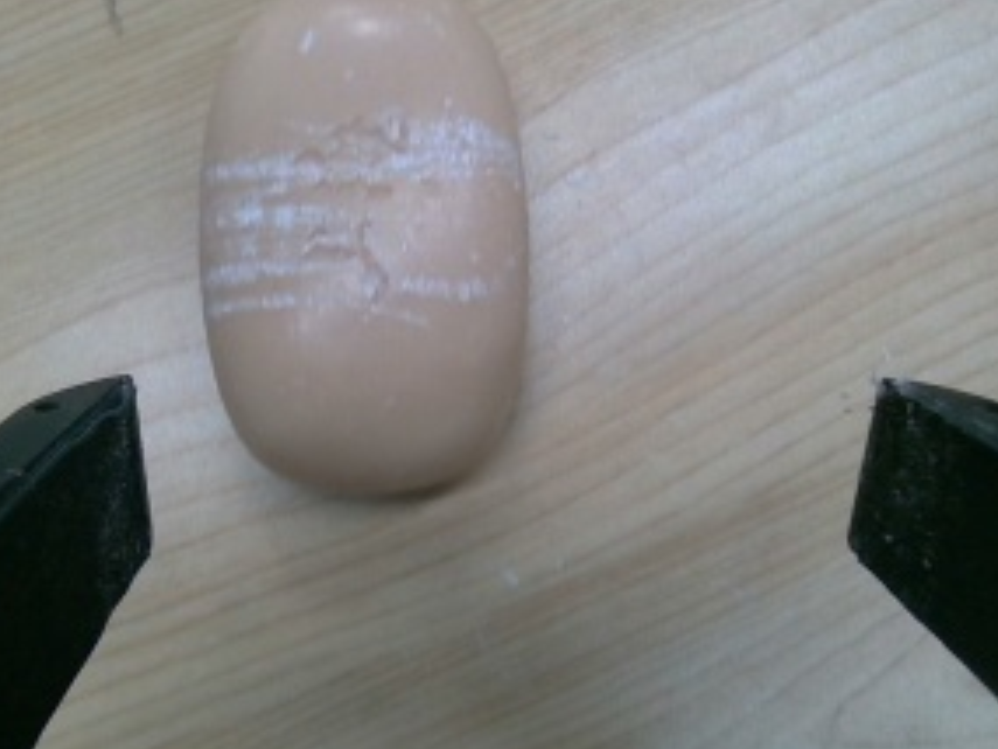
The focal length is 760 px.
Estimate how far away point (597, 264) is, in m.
0.148
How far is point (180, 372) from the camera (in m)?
0.153
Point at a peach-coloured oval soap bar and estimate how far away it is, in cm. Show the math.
Pixel: (365, 215)
Endpoints: (201, 238), (523, 238)
Apparent span = 523 − 201 = 322 px
Physical span ≈ 5.5 cm
Distance = focal length × physical span ÷ apparent span = 760 × 5.5 ÷ 322 = 13.0 cm
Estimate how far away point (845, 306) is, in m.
0.144
